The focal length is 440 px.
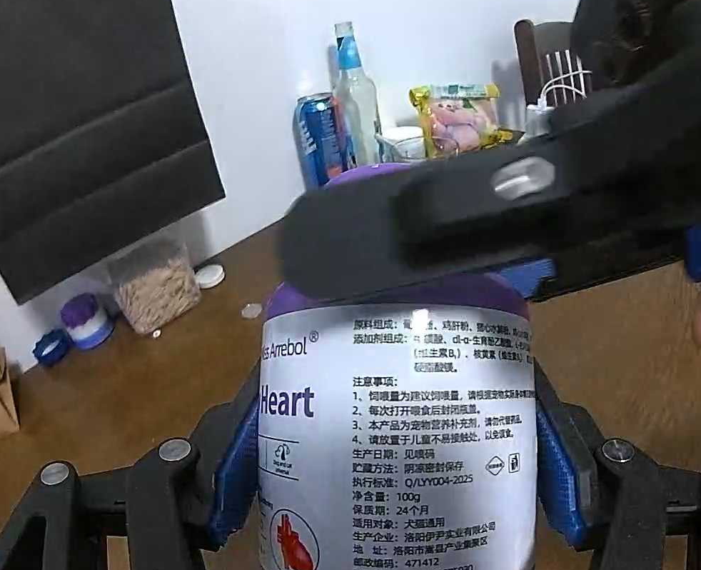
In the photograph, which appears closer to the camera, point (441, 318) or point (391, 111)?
point (441, 318)

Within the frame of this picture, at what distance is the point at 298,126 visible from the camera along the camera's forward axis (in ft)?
2.02

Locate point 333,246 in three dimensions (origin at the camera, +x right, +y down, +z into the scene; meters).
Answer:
(-0.003, -0.006, 0.069)

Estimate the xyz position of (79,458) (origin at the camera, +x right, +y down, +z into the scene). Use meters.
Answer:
(-0.258, 0.167, 0.335)

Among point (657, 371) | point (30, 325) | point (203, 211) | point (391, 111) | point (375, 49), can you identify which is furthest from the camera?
point (391, 111)

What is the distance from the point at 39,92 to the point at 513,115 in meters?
0.96

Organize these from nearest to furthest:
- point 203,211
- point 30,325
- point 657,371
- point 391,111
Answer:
point 657,371
point 30,325
point 203,211
point 391,111

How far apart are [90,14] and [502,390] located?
0.42 meters

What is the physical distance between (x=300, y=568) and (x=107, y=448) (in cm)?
36.5

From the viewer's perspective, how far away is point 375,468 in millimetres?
69

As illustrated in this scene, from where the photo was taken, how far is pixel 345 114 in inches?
24.64

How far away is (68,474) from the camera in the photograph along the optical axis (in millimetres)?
69

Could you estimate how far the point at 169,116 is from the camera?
36.8 centimetres

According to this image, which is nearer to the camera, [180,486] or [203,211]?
[180,486]

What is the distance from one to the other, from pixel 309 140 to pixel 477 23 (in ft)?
1.61

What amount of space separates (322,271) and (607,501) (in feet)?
0.22

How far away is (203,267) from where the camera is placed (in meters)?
0.58

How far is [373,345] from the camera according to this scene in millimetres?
75

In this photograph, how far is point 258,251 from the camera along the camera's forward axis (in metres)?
0.59

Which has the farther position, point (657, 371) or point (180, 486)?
point (657, 371)

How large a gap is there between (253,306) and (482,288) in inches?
16.82

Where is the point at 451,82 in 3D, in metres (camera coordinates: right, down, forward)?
(0.197, -0.403, 0.797)

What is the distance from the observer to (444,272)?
0.06 metres
